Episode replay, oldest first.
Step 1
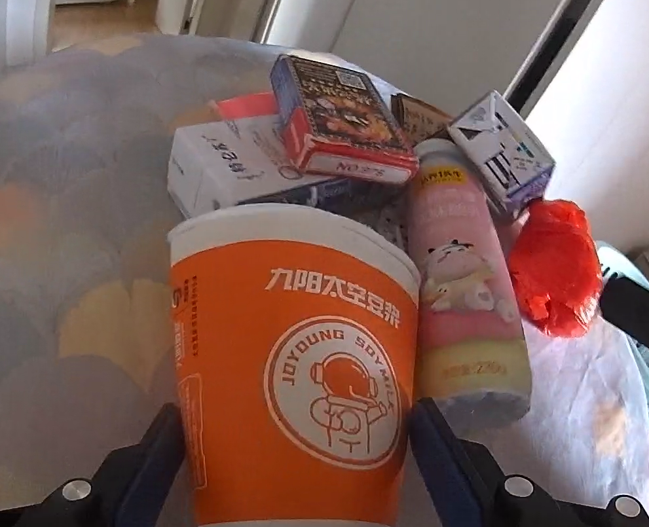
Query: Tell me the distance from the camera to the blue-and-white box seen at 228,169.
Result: Roughly 160 millimetres.
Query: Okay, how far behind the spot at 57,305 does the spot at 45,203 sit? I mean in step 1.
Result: Roughly 26 millimetres.
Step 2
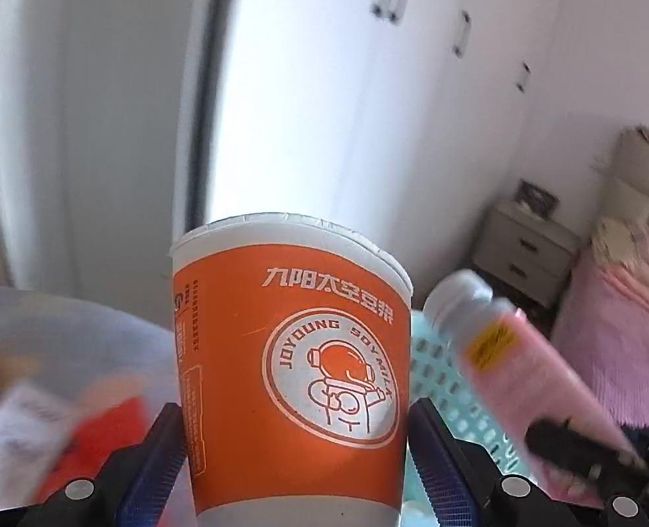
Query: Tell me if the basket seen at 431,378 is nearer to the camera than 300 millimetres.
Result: No.
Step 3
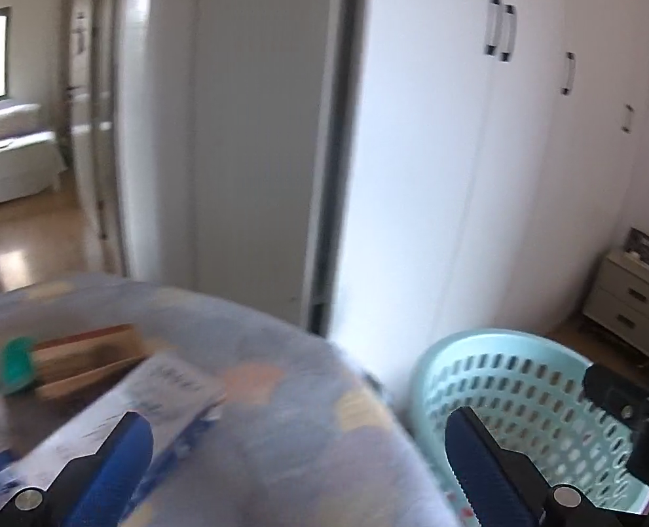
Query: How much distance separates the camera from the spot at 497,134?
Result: Roughly 738 millimetres.
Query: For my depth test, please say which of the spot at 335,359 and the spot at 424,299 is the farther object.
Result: The spot at 424,299.
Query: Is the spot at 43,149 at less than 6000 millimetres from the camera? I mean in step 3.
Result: Yes.
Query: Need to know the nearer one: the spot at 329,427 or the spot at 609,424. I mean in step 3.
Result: The spot at 329,427.
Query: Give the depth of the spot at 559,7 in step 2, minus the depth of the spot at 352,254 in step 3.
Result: 941 millimetres.
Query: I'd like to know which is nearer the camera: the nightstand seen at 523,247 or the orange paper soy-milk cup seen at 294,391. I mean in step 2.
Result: The orange paper soy-milk cup.
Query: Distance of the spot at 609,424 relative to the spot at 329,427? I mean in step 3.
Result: Roughly 340 millimetres.
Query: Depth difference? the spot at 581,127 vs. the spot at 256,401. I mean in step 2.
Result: Roughly 1653 millimetres.
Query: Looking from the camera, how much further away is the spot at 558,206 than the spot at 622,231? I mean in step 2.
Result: Roughly 535 millimetres.
